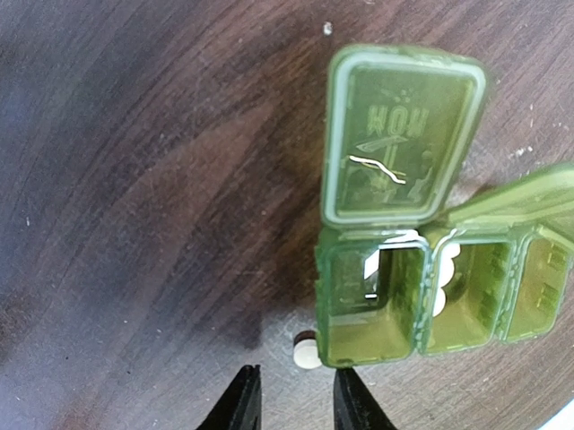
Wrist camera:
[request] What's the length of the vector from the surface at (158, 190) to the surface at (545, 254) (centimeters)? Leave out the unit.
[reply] 13.4
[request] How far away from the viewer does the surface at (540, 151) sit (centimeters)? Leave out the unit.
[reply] 8.2
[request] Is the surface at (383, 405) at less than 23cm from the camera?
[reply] yes
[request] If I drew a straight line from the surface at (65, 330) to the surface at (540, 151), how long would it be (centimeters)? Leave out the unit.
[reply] 20.8
